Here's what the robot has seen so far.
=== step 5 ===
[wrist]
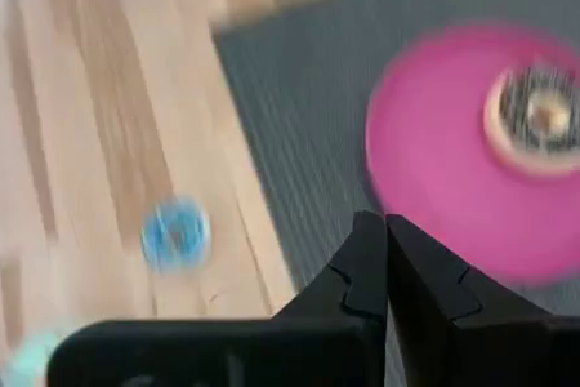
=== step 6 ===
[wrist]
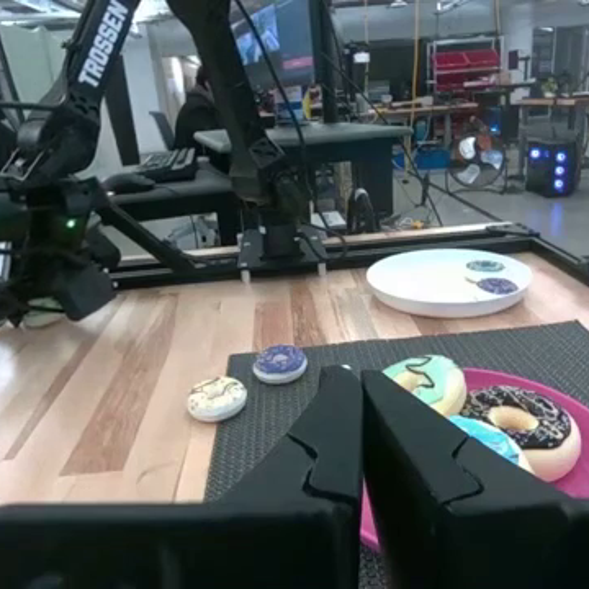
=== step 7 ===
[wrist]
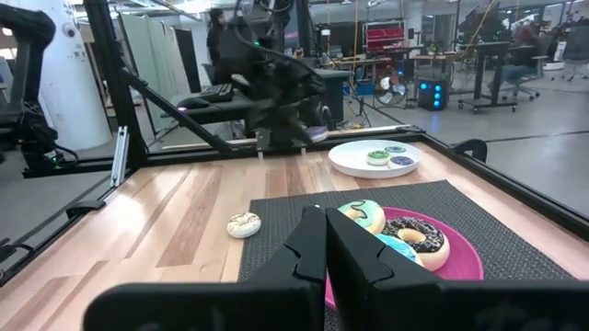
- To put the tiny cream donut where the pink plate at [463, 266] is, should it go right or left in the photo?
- Right.
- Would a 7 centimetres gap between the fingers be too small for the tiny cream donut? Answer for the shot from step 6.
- No.
